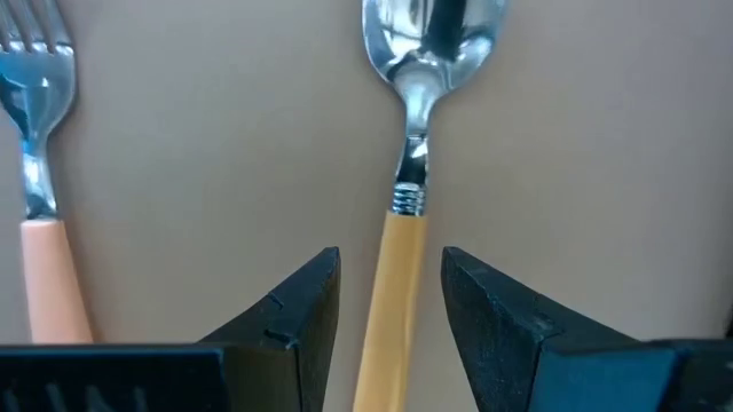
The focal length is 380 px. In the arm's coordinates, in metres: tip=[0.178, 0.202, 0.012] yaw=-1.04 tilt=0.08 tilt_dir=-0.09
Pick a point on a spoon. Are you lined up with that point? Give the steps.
Spoon: at (400, 229)
Going straight down, the gripper lands at: (393, 250)
Gap right in the image ~ 0.002 m
Gap up in the image ~ 0.007 m
Image right, in the arm's axes = (cos(yaw), sin(yaw)) = (cos(-1.04), sin(-1.04)) = (0.506, -0.862)
Image up, in the arm's axes = (-sin(yaw), cos(yaw)) = (0.862, 0.506)
Move = gap right * image right + gap up * image up = 0.002 * (0.506, -0.862) + 0.007 * (0.862, 0.506) = (0.007, 0.002) m
Goal = tip + move = (0.178, 0.202) + (0.007, 0.002) = (0.185, 0.204) m
Distance to move = sqrt(0.007**2 + 0.002**2) = 0.007 m
Lined up (within 0.02 m)? 0.007 < 0.02, so yes
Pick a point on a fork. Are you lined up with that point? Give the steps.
Fork: at (41, 206)
Going straight down, the gripper lands at: (393, 250)
Gap right in the image ~ -0.113 m
Gap up in the image ~ 0.015 m
Image right, in the arm's axes = (cos(yaw), sin(yaw)) = (cos(-1.04), sin(-1.04)) = (0.506, -0.862)
Image up, in the arm's axes = (-sin(yaw), cos(yaw)) = (0.862, 0.506)
Move = gap right * image right + gap up * image up = -0.113 * (0.506, -0.862) + 0.015 * (0.862, 0.506) = (-0.044, 0.105) m
Goal = tip + move = (0.178, 0.202) + (-0.044, 0.105) = (0.134, 0.307) m
Distance to move = sqrt((-0.044)**2 + 0.105**2) = 0.114 m
Lined up (within 0.02 m)? 0.114 >= 0.02, so no
